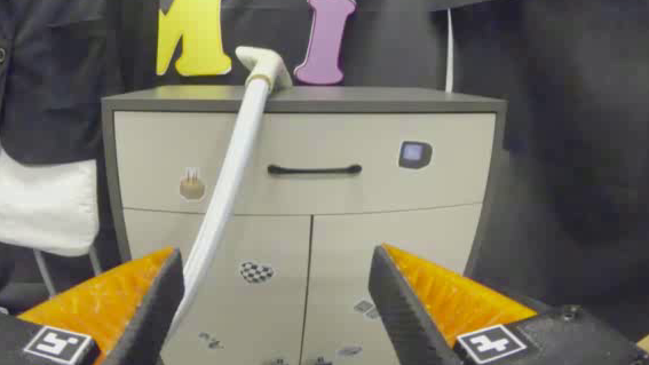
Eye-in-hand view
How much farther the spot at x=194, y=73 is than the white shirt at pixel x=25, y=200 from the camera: 50.6 centimeters.
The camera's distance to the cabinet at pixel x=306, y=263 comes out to 52.2 centimeters.
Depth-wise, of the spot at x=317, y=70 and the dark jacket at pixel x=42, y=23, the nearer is the dark jacket at pixel x=42, y=23.
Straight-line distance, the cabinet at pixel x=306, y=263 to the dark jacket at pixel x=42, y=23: 59.1 centimeters.
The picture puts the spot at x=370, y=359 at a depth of 62.4 centimeters.
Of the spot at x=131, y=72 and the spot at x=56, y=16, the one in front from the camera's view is the spot at x=56, y=16.
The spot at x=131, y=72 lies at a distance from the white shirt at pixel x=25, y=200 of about 31.5 centimeters.
